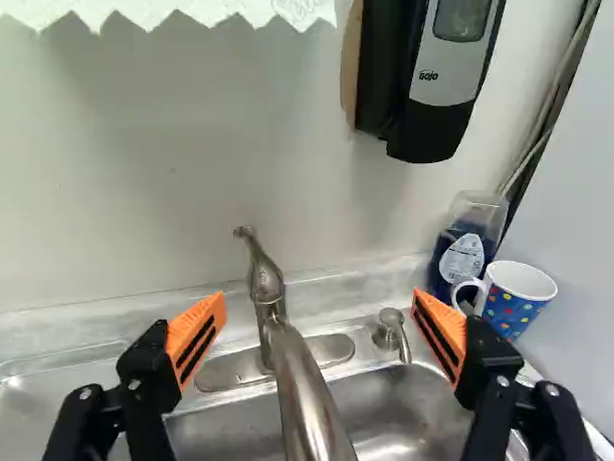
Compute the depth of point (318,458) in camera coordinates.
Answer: 142 millimeters
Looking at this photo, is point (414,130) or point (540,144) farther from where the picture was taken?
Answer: point (540,144)
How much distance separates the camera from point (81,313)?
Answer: 383 millimeters
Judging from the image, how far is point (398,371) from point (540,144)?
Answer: 440 millimeters
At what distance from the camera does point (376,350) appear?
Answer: 402 millimeters
